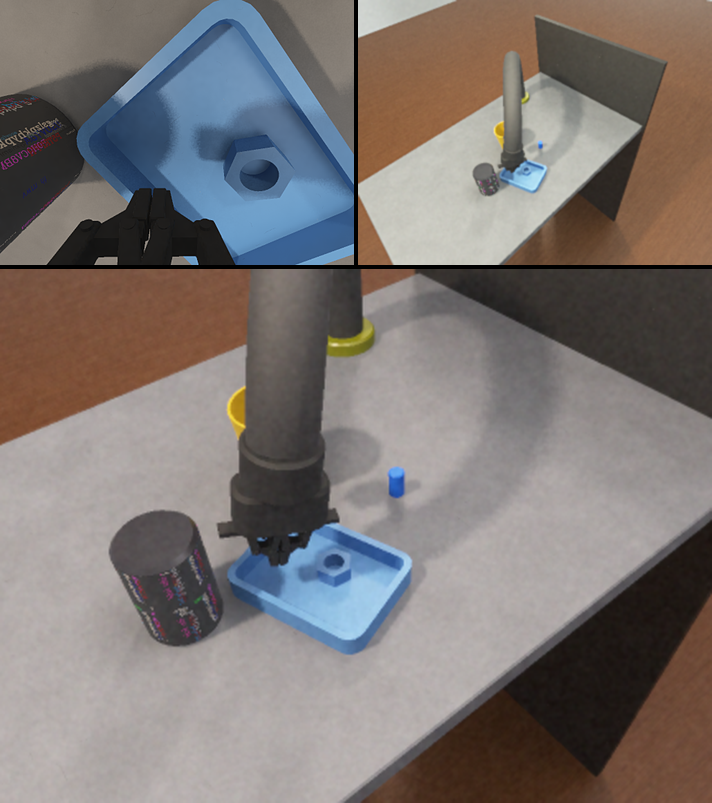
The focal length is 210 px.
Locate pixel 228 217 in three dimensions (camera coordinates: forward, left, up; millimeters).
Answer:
(149, -36, -60)

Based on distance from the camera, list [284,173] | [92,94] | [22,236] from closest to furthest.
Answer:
[284,173], [92,94], [22,236]

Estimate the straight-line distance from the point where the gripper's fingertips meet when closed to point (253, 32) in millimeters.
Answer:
85

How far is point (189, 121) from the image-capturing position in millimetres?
127

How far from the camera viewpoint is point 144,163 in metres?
0.143

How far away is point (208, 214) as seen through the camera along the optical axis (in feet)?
0.496

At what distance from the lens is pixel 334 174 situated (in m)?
0.126

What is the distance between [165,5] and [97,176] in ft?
0.399

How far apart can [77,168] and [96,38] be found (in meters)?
0.084

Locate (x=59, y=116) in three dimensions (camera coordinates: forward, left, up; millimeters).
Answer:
(133, 74, 10)

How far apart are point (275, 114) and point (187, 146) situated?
0.054 metres

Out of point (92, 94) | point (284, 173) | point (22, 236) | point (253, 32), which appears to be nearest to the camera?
point (253, 32)

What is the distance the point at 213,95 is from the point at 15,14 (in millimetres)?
124

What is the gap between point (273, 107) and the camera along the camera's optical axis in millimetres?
117

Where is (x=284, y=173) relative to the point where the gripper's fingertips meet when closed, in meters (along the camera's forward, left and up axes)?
(0.011, -0.068, 0.010)

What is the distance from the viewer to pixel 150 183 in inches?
5.79

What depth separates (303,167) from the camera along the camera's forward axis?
127 millimetres

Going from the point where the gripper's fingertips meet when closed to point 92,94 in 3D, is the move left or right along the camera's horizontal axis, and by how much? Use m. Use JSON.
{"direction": "left", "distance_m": 0.042}

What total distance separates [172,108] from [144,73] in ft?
0.105

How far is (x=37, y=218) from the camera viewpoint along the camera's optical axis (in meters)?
0.185

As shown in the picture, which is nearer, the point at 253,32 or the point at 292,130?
the point at 253,32

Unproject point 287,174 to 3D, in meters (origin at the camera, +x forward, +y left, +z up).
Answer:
(0.112, -0.058, -0.023)

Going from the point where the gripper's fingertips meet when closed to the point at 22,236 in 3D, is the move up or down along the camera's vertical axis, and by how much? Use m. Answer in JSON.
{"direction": "down", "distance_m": 0.066}

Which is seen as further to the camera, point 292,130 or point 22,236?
point 22,236

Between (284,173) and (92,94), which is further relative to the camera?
(92,94)

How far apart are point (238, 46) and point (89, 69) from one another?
8.7 centimetres

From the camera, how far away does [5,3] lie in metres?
0.121
